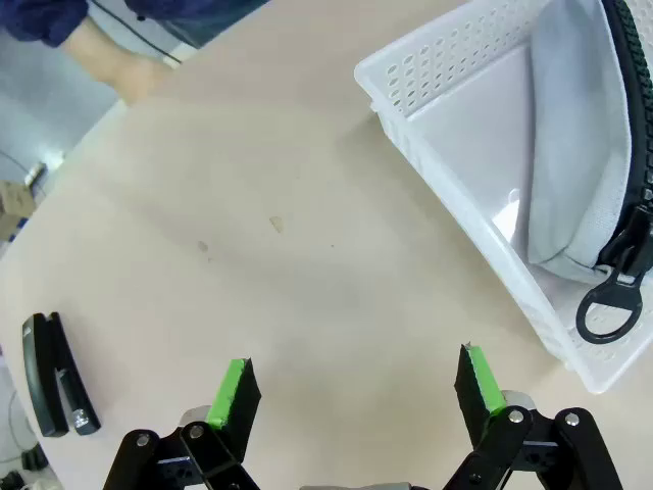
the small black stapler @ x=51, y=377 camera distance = 0.25 metres
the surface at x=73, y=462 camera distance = 0.27 metres
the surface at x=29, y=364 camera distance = 0.24 metres
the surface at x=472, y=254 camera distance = 0.24 metres
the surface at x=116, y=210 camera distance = 0.29 metres
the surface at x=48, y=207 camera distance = 0.31 metres
